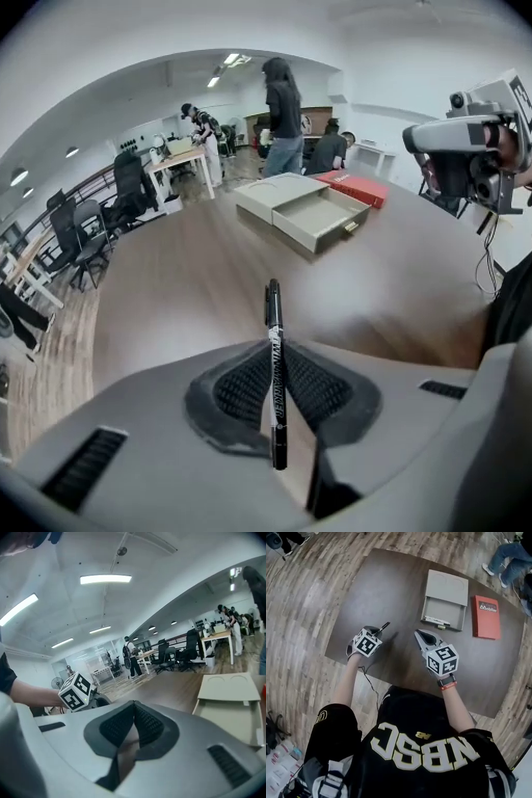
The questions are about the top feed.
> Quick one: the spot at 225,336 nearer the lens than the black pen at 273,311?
No
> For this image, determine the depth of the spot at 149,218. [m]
Approximately 1.924 meters
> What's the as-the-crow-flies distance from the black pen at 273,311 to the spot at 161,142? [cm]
Approximately 240.1 centimeters
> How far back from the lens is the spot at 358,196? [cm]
Approximately 43.9 centimeters
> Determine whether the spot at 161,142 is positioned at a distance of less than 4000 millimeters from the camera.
Yes
